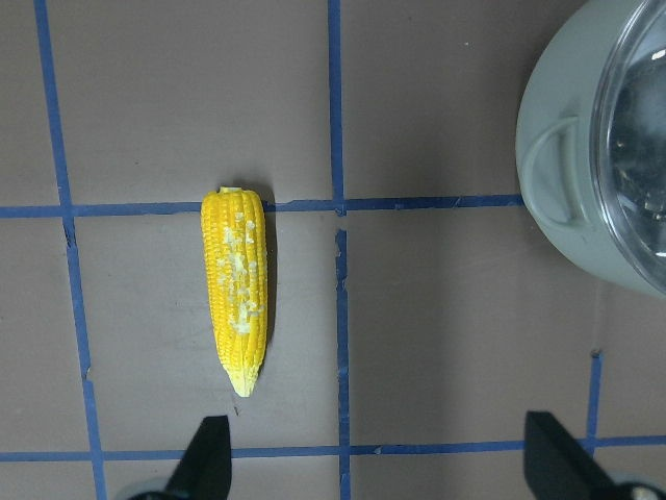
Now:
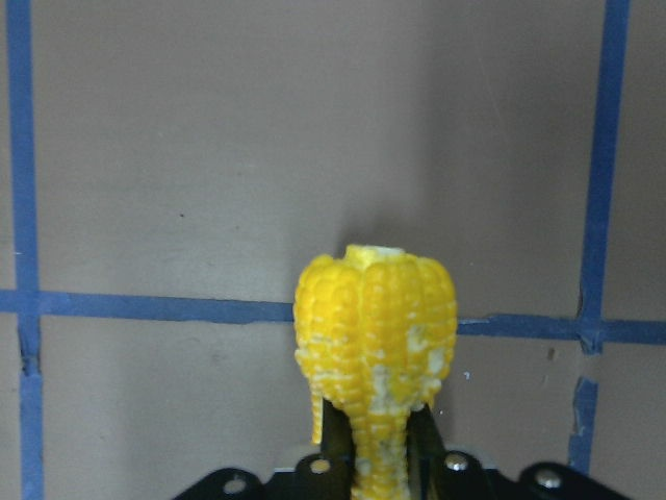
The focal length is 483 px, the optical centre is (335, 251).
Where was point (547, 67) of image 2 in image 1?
[304, 78]
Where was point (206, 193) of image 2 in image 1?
[147, 151]
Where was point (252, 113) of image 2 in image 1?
[164, 110]
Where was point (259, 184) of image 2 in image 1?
[172, 145]
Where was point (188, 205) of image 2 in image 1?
[139, 157]
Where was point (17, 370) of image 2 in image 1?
[64, 244]
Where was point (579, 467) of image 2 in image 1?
[341, 271]
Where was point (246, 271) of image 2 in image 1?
[170, 188]
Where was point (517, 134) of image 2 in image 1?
[293, 112]
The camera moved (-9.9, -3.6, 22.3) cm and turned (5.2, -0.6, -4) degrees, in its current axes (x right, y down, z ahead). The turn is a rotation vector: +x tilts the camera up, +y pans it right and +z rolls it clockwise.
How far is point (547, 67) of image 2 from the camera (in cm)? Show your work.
Match in image 1: (304, 78)
Lens distortion: small
Without the rotation = (304, 78) rotated by (-5.2, 0.6, 4) degrees = (320, 125)
Parallax in x = 320 - 547 = -227 px
Pixels from centre = 320 - 335 = -15 px
Depth = (focal length * move right - pixels from centre * move ahead) / parallax = (483 * (-9.9) - (-15) * 22.3) / (-227) = (-4781.7 - (-334.5)) / (-227) = -4447.2 / (-227) = 19.6 cm
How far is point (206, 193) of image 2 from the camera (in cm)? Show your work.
Match in image 1: (147, 151)
Lens distortion: small
Without the rotation = (147, 151) rotated by (-5.2, 0.6, 4) degrees = (161, 184)
Parallax in x = 161 - 206 = -45 px
Pixels from centre = 161 - 335 = -174 px
Depth = (focal length * move right - pixels from centre * move ahead) / parallax = (483 * (-9.9) - (-174) * 22.3) / (-45) = (-4781.7 - (-3880.2)) / (-45) = -901.5 / (-45) = 20.0 cm
